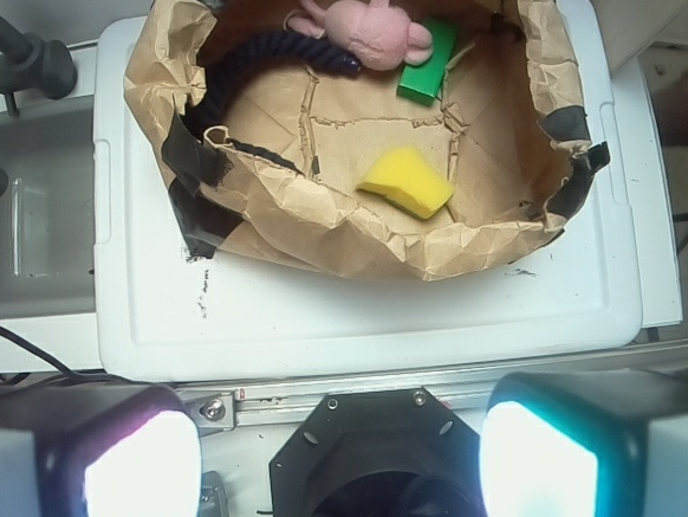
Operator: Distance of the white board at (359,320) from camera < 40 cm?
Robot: Yep.
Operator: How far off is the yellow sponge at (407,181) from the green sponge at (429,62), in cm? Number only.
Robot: 9.7
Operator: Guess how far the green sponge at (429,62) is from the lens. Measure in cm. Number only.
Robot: 29.2
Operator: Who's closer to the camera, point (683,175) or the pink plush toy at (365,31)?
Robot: pink plush toy at (365,31)
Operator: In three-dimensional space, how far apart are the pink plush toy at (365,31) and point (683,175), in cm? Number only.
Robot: 29.5
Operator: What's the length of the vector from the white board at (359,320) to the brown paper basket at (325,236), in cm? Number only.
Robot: 11.6
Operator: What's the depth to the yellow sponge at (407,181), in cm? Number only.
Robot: 27.5
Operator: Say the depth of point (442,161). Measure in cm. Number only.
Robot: 30.2
